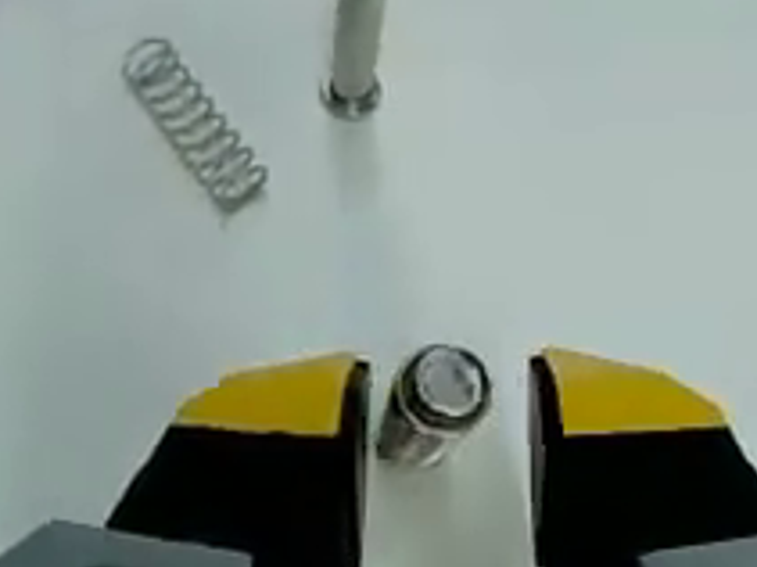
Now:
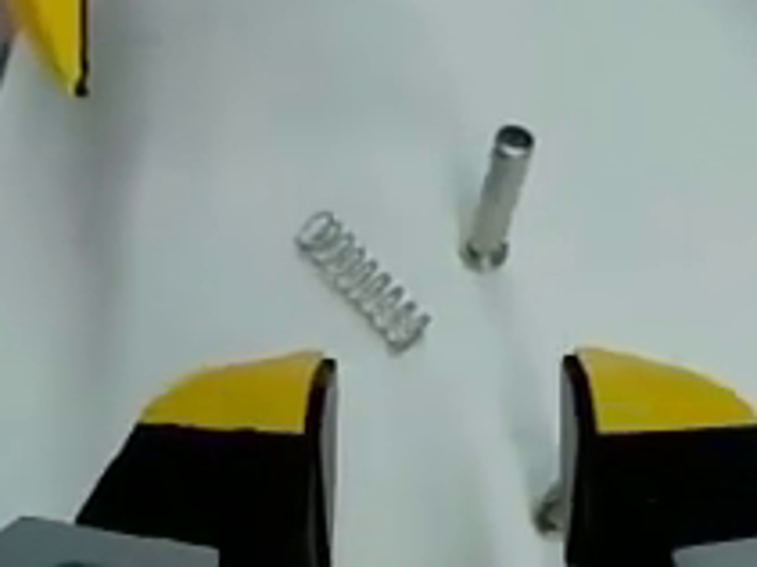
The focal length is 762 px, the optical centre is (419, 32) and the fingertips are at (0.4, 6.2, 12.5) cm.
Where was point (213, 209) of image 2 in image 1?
[49, 34]
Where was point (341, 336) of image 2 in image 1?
[168, 191]
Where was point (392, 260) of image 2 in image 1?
[231, 100]
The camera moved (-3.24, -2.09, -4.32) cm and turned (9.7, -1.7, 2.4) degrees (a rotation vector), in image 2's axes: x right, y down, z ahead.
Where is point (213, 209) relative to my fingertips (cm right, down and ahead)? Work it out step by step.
In image 1: (49, 34)
Lens distortion: too large to triangulate
Depth by eye: about 25.6 cm
Right of the camera: about -7.3 cm
Down from the camera: about 6.2 cm
Offset = (right, down, depth) - fingertips = (-7.3, 6.2, 25.6) - (0.4, 6.2, 12.5) = (-7.7, 0.0, 13.1) cm
Would the fingertips close on that exact spot? no
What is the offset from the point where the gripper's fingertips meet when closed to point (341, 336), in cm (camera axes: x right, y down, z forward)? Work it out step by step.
In image 1: (168, 191)
Lens distortion: significant, but it mostly cancels in the depth
Corrected for the turn = (168, 191) rotated by (-9.7, 1.7, -2.4) degrees = (190, 340)
Shift in x = 190 - 341 = -151 px
Pixels from centre = 190 - 419 = -229 px
Depth = (focal length * move right - pixels from centre * move ahead) / shift = (762 * (-3.24) - (-229) * (-4.32)) / (-151) = (-2468.88 - 989.28) / (-151) = -3458.16 / (-151) = 22.9 cm
Right of the camera: about -2.5 cm
Down from the camera: about 9.7 cm
Offset = (right, down, depth) - fingertips = (-2.5, 9.7, 22.9) - (0.4, 6.2, 12.5) = (-2.9, 3.5, 10.4) cm
Would the fingertips close on that exact spot? no
